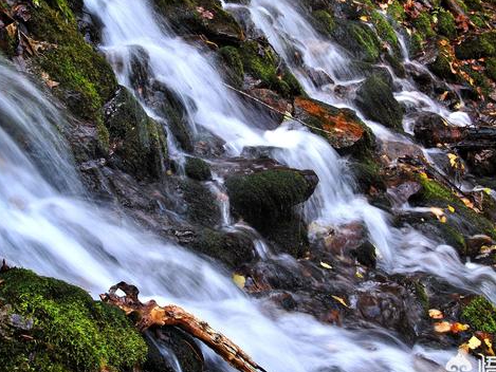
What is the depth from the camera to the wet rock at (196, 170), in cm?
557.0
